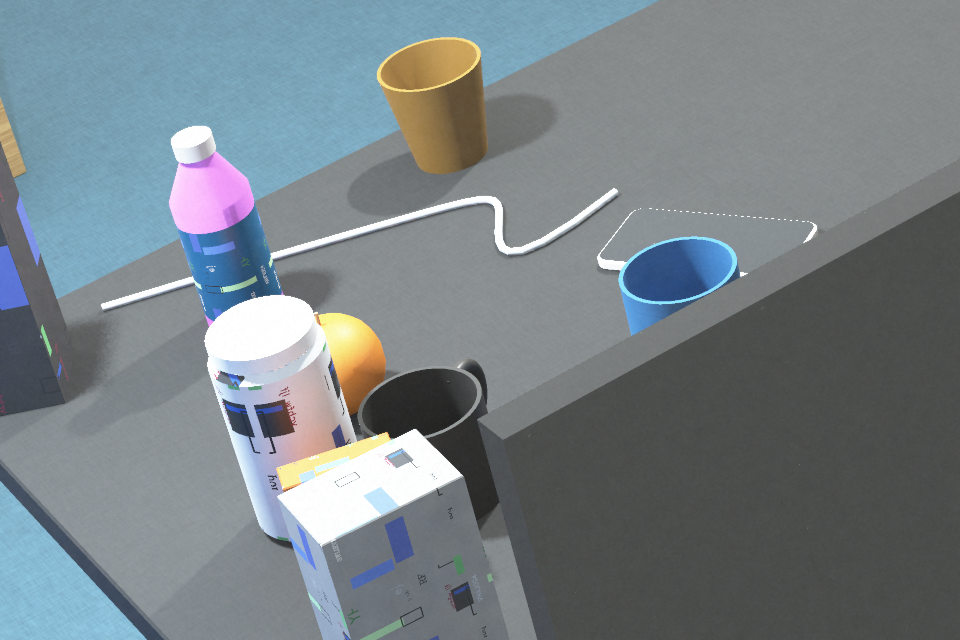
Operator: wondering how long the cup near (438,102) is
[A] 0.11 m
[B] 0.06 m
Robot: A
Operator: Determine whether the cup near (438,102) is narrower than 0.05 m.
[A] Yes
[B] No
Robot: B
